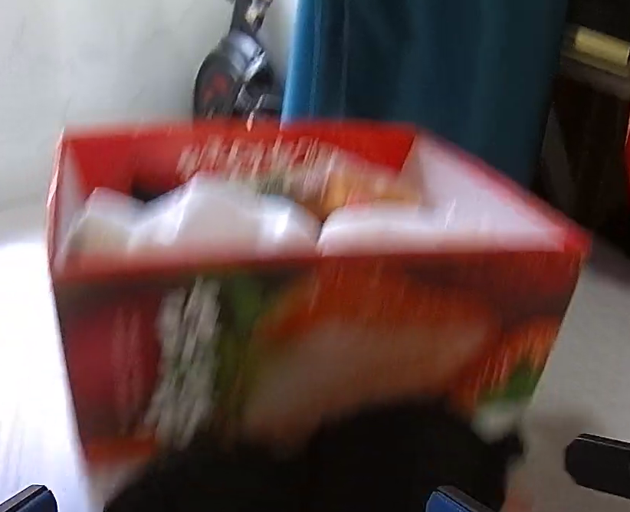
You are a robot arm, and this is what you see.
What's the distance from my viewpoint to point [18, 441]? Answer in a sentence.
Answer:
The distance from the camera to point [18, 441] is 0.288 m.
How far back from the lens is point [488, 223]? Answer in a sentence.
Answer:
Point [488, 223] sits 0.408 m from the camera.
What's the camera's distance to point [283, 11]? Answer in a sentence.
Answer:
The camera sees point [283, 11] at a depth of 1.690 m.
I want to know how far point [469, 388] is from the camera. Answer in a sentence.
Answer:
The range from the camera to point [469, 388] is 0.348 m.
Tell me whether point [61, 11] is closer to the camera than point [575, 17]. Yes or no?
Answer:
No
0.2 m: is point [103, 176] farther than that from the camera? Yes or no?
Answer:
Yes
